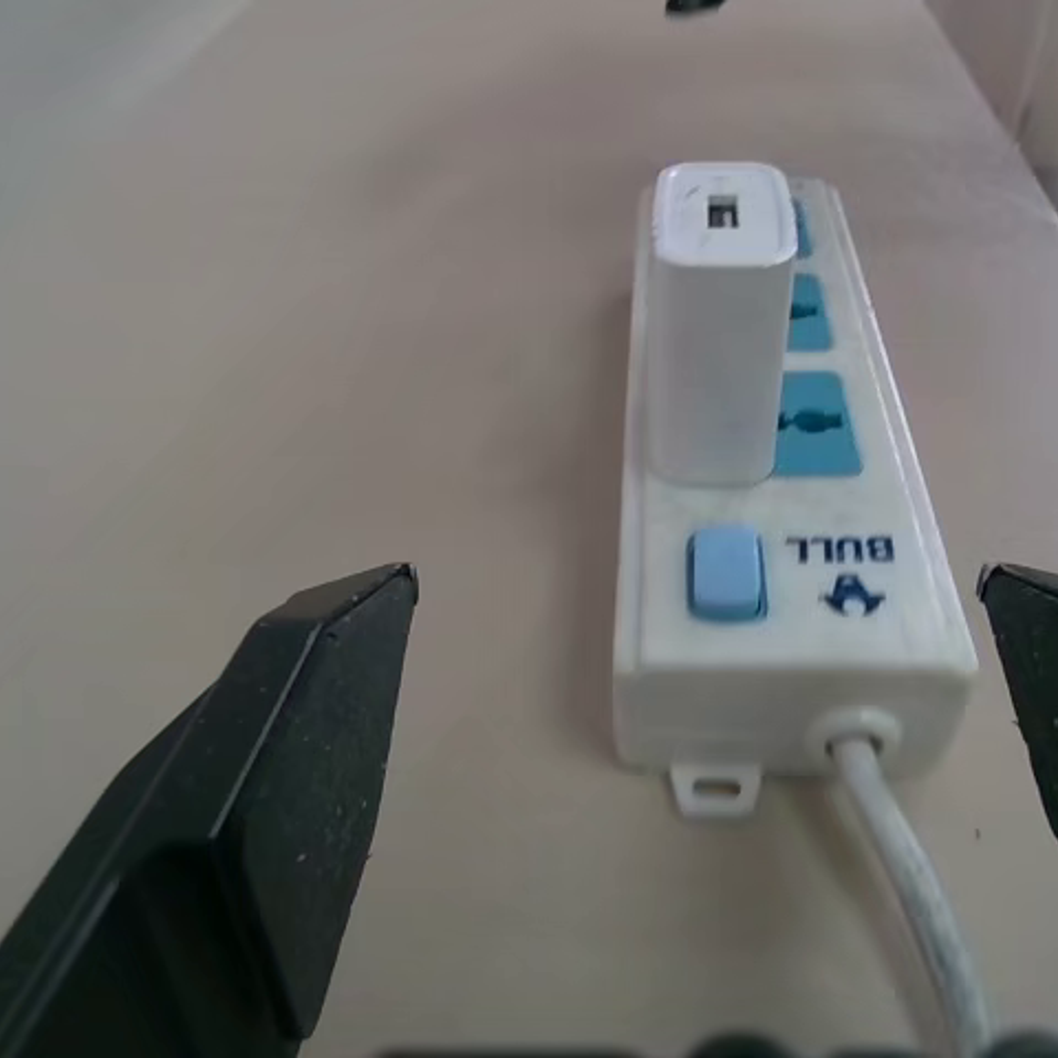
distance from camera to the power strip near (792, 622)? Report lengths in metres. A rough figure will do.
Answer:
0.13m.
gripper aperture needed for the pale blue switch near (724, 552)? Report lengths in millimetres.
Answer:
12mm.
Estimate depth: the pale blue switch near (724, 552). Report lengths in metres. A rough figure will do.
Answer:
0.14m.
